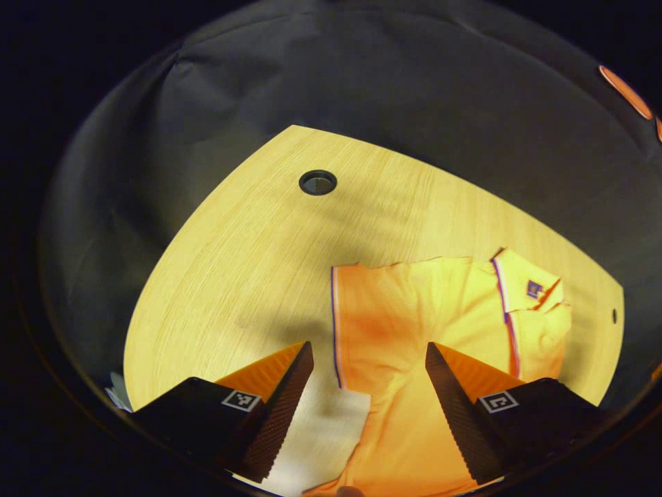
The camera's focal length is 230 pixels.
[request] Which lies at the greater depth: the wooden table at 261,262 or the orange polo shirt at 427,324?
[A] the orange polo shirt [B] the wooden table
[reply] B
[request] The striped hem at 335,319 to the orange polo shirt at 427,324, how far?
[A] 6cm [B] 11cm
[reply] B
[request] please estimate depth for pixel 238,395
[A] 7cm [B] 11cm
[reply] A
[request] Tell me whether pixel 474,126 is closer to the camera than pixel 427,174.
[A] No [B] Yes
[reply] B
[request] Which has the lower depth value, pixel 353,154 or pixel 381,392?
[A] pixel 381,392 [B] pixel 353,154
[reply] A
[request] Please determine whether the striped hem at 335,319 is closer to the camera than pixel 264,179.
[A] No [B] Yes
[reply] B
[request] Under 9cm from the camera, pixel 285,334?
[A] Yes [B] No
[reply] B
